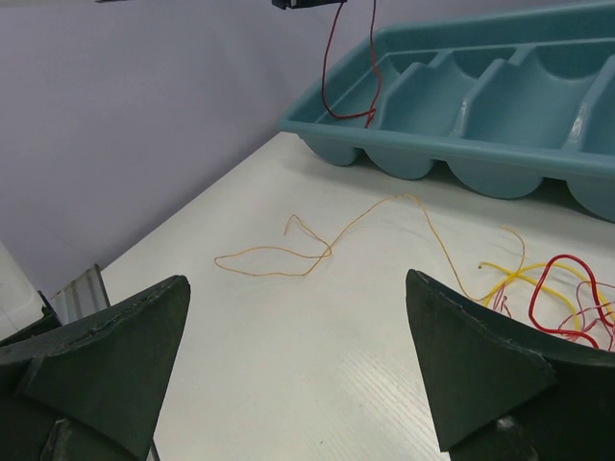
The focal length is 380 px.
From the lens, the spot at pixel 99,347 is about 8.6 cm away.
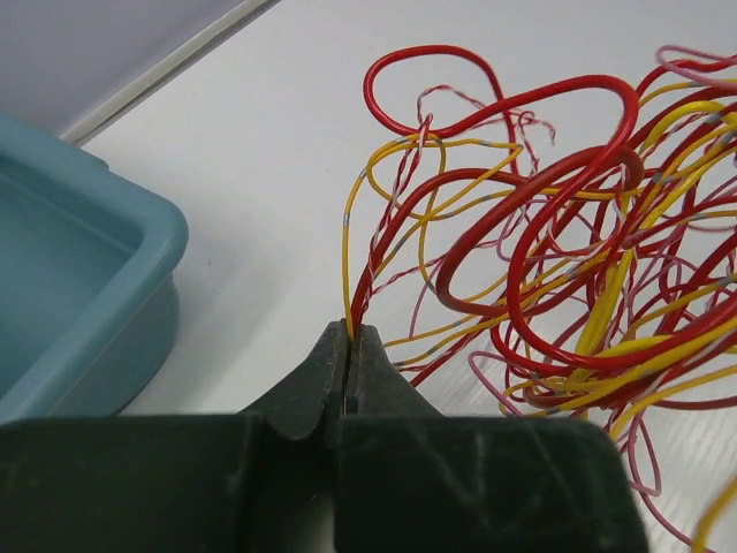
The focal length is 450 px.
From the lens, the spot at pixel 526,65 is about 36.6 cm away.
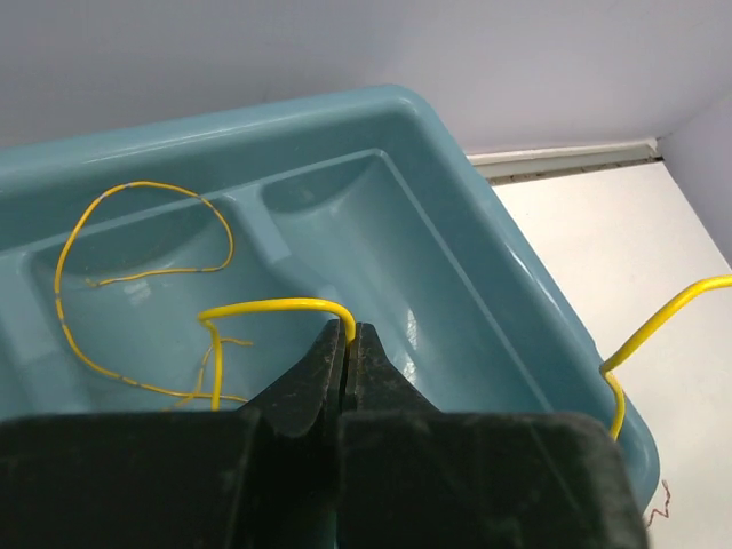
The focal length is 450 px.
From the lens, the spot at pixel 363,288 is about 31.7 cm away.
